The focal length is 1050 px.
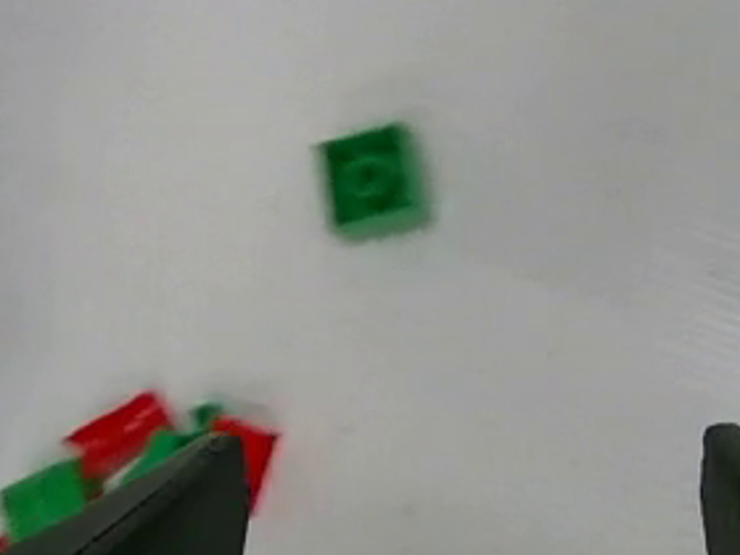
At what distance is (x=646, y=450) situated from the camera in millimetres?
328

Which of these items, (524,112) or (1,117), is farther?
(1,117)

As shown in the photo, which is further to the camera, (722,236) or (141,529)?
(722,236)

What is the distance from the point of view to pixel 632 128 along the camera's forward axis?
13.72 inches

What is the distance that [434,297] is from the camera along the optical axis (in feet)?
1.189

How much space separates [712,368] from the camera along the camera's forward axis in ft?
1.068

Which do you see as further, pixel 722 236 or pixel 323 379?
pixel 323 379

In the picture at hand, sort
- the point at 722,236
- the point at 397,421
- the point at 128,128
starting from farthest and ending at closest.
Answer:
the point at 128,128, the point at 397,421, the point at 722,236

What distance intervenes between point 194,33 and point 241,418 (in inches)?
5.87

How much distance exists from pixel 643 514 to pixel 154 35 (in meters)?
0.257

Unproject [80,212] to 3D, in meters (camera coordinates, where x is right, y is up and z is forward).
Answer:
(-0.109, 0.024, 0.417)

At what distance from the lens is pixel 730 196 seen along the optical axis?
333mm

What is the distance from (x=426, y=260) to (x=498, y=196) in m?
0.033

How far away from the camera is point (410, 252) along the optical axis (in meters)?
0.368

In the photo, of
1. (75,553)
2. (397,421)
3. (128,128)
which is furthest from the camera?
(128,128)

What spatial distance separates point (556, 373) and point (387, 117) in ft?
0.365

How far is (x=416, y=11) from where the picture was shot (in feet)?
1.258

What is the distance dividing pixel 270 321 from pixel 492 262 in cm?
8.4

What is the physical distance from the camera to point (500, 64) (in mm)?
369

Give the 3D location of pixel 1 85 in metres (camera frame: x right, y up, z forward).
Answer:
(-0.145, 0.076, 0.440)

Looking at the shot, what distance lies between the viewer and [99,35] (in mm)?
429

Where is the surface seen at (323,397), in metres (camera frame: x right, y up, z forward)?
(-0.015, -0.042, 0.370)

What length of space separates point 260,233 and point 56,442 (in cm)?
10.9
